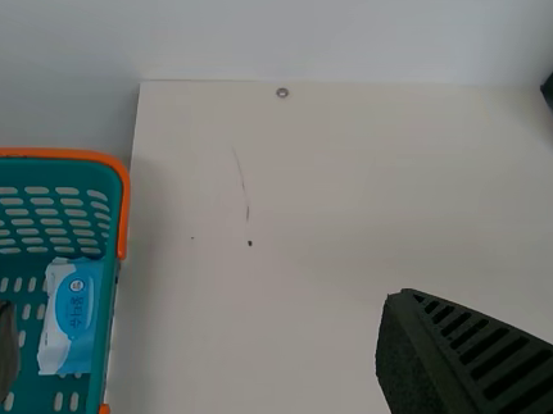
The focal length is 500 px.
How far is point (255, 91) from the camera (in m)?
0.596
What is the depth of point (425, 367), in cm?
8.9
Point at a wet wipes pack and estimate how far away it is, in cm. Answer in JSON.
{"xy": [73, 280], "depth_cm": 58.1}
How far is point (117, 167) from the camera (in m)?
0.477
